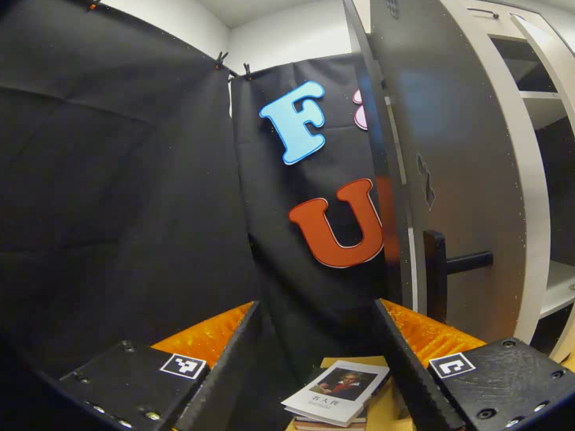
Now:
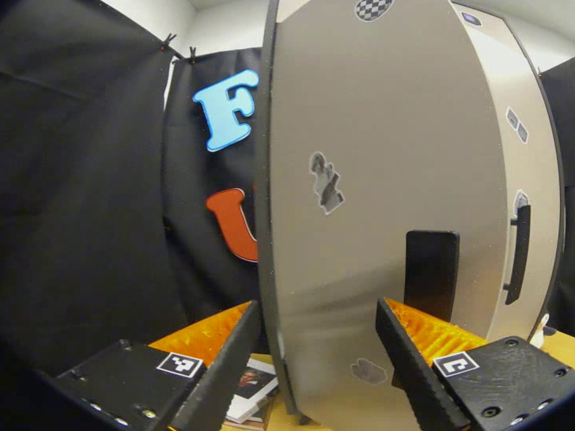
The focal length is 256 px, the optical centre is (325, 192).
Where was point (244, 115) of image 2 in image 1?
[316, 126]
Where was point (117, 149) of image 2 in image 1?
[194, 169]
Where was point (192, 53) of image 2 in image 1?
[247, 69]
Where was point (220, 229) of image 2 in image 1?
[305, 240]
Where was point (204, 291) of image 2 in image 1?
[290, 301]
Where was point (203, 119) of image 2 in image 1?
[275, 133]
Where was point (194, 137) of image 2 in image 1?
[267, 153]
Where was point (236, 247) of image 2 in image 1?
[322, 256]
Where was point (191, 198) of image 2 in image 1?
[273, 212]
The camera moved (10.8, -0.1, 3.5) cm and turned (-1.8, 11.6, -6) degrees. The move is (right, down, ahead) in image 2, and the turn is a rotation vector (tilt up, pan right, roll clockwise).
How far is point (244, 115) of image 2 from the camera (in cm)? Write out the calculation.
In image 1: (316, 126)
Lens distortion: too large to triangulate
Estimated depth ≈ 88.2 cm
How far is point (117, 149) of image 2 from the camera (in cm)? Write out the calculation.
In image 1: (194, 169)
Lens distortion: too large to triangulate
Estimated depth ≈ 56.7 cm
